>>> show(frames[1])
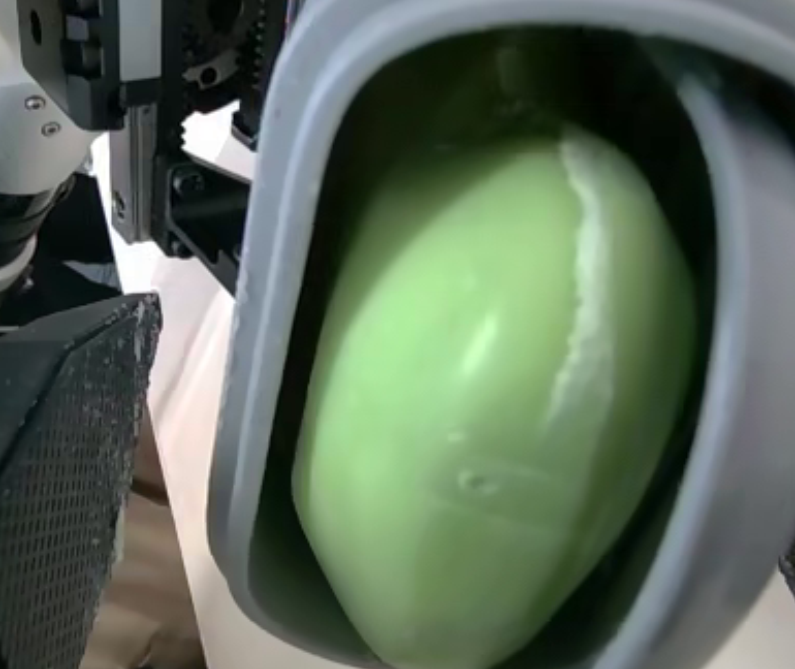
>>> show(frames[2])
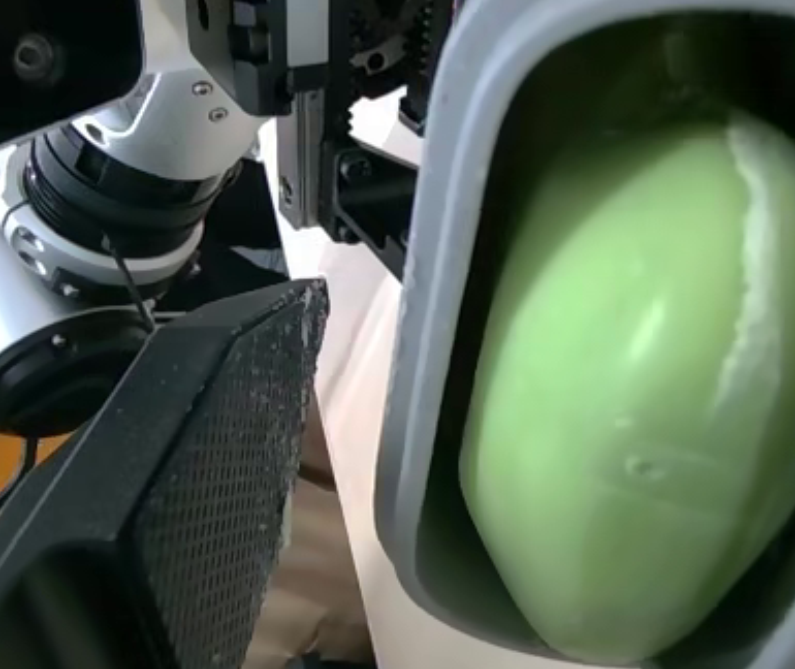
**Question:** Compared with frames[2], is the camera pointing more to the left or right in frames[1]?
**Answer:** Right.

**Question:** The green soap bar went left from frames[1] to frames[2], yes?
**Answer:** No.

